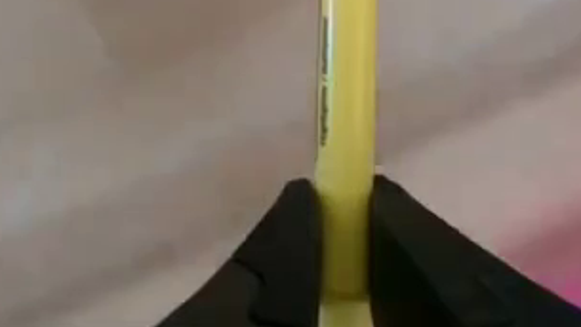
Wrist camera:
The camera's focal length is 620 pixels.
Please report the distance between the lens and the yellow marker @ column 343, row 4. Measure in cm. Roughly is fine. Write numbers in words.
Eight centimetres.
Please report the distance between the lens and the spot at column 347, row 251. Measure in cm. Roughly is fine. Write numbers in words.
Nine centimetres.
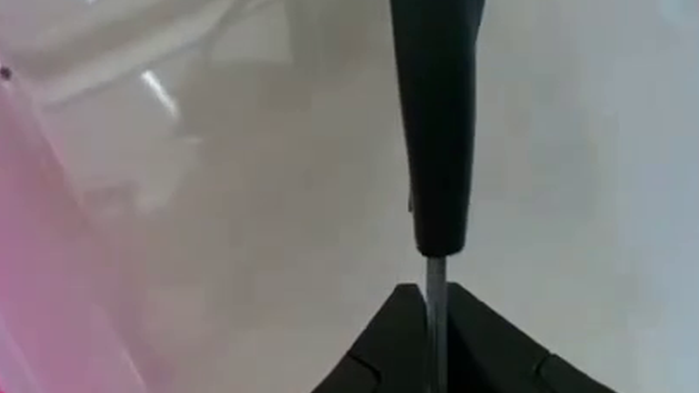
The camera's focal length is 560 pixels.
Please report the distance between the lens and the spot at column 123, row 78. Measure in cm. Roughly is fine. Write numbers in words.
Eleven centimetres.
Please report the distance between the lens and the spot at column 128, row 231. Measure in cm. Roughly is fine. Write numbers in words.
Twelve centimetres.
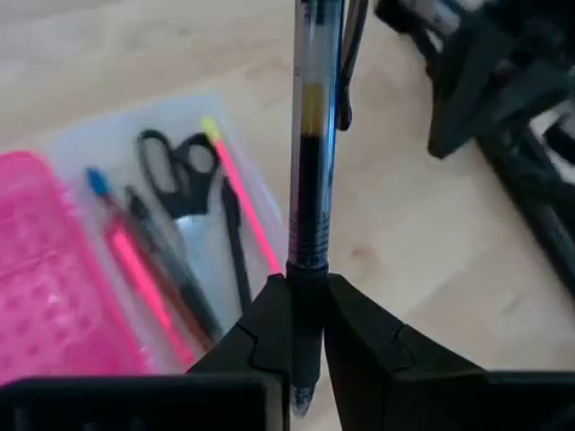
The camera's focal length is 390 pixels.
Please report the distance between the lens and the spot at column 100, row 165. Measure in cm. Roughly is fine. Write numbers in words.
Thirty centimetres.
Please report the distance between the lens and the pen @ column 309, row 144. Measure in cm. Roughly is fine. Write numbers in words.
Nine centimetres.
